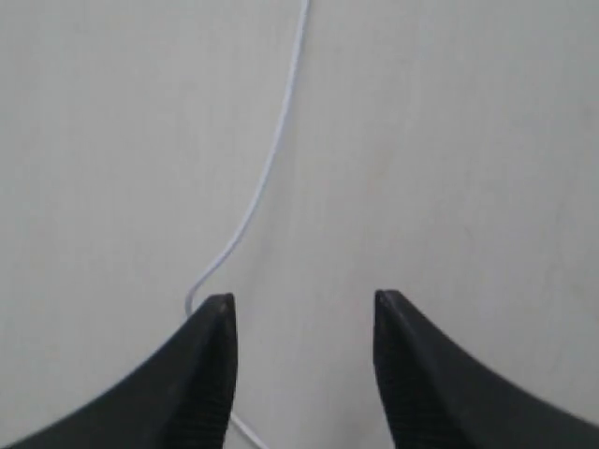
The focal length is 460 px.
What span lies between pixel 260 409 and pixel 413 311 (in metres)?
0.090

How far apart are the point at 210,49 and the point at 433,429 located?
0.119 metres

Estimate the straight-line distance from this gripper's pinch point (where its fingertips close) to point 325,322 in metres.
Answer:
0.038

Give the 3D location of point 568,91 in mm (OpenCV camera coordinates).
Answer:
(75, -31, 130)

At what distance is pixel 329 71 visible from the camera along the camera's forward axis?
0.139 metres

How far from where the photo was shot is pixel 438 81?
135mm

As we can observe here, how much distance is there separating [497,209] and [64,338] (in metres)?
0.159

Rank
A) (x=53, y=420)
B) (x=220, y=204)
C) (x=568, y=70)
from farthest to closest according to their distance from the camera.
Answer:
(x=53, y=420) > (x=220, y=204) > (x=568, y=70)

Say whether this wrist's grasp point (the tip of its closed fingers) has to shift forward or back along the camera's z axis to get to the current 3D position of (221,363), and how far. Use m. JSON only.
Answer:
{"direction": "back", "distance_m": 0.019}

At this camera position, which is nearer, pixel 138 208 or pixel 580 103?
pixel 580 103

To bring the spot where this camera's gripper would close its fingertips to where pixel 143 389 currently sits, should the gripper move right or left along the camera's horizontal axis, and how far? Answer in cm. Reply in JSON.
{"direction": "left", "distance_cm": 2.7}

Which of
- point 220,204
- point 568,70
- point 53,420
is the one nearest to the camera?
point 568,70

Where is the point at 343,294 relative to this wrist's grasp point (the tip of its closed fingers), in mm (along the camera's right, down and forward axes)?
(13, -2, 33)

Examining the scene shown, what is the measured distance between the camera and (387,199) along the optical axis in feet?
0.472

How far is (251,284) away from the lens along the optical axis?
157 millimetres

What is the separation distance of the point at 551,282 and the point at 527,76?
0.062m

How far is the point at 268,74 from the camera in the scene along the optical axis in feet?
0.466

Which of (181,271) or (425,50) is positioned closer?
(425,50)

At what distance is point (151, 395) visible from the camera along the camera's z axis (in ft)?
0.240

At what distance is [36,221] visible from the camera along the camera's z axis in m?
0.166

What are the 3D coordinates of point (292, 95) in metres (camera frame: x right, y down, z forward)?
(-0.002, -0.033, 0.142)

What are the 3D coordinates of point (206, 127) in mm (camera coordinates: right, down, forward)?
(-29, -25, 149)

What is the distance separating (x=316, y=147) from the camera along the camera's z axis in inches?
5.67

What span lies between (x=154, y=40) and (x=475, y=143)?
0.338 feet

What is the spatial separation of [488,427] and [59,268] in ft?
0.506

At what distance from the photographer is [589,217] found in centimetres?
13.5
